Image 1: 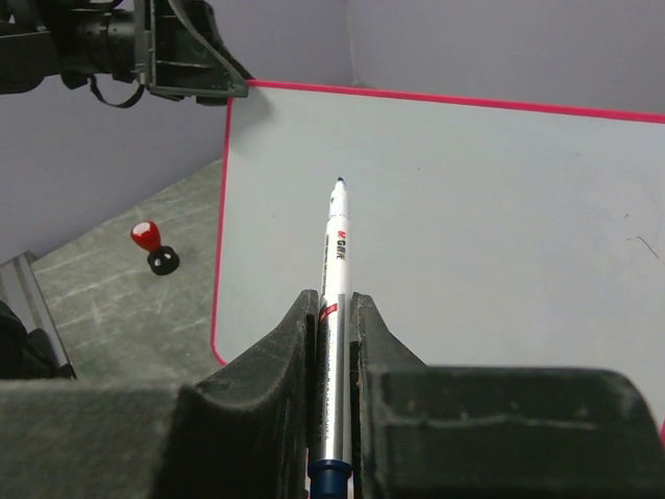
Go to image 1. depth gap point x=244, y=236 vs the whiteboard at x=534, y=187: 127 millimeters
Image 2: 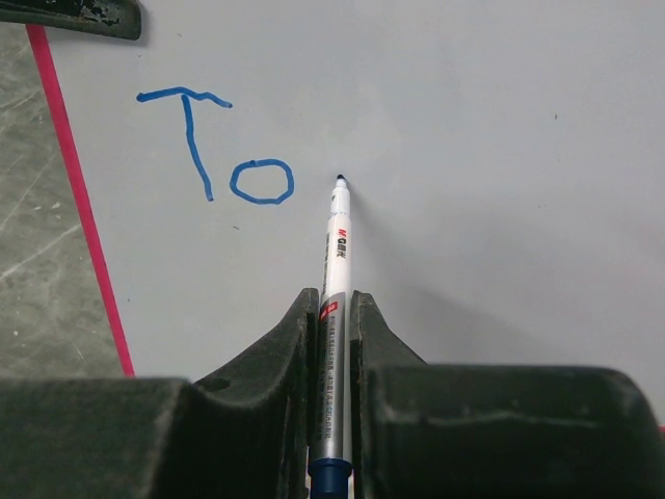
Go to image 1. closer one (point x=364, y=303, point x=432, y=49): Point x=364, y=303
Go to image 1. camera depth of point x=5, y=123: 650 millimeters
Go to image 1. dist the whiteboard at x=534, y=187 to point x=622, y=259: 73 millimeters
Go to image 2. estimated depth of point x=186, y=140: 199 millimeters
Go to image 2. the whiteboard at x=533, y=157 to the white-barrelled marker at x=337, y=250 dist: 114 millimeters
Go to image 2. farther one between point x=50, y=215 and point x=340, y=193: Point x=50, y=215
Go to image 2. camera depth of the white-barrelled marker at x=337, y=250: 156 millimeters
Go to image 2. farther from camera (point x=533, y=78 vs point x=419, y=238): Point x=419, y=238
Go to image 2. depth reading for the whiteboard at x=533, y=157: 206 millimeters
